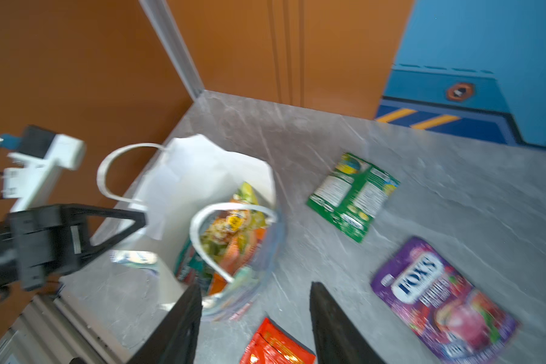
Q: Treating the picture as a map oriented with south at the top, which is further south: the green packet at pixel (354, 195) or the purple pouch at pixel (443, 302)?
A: the green packet
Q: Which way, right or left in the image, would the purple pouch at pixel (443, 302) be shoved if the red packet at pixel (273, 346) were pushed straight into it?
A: right
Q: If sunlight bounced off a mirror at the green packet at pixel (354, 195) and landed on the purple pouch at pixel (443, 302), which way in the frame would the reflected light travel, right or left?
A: right
